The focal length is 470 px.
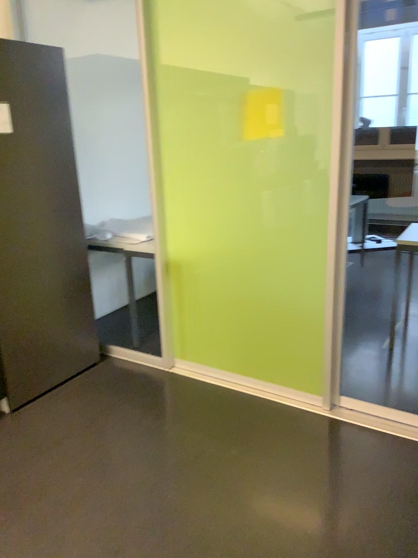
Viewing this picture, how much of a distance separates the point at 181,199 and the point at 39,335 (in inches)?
43.6

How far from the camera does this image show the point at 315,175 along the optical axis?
219 cm

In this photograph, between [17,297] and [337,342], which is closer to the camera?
[337,342]

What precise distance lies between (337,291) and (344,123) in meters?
0.77

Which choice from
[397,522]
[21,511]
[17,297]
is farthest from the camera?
[17,297]

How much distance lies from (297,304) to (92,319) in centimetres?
201

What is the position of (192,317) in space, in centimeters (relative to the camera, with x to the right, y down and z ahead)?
(-9, 23, 279)

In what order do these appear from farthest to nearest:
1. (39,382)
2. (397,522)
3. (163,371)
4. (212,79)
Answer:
(163,371)
(39,382)
(212,79)
(397,522)

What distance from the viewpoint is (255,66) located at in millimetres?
2190

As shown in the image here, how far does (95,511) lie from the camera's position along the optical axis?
187 centimetres

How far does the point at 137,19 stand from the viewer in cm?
240

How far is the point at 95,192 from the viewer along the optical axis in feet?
12.6

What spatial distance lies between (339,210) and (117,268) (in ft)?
7.39

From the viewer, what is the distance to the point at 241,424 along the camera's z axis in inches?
94.2

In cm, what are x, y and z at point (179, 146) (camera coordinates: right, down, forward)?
(-16, -71, 252)

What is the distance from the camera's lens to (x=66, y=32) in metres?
3.32

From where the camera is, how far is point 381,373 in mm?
2814

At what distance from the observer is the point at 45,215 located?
8.59ft

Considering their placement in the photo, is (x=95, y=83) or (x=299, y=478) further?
(x=95, y=83)

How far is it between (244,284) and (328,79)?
1.08 m

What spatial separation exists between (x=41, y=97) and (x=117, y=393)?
168cm

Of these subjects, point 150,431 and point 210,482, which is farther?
point 150,431

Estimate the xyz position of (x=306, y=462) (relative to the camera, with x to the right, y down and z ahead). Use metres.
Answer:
(0.43, 0.80, 2.09)
